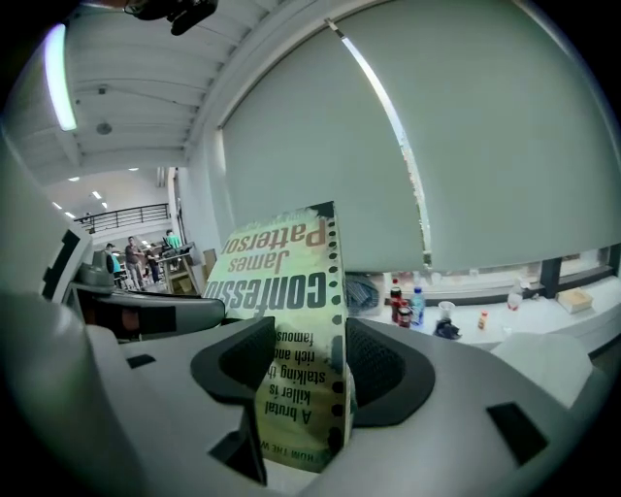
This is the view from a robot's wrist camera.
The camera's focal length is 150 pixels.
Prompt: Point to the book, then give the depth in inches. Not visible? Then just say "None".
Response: column 282, row 282, 5.2 inches

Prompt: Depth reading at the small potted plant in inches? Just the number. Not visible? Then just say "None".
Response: None

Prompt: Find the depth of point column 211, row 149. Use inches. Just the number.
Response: 55.6

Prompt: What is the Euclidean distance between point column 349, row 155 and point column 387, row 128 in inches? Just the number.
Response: 9.3

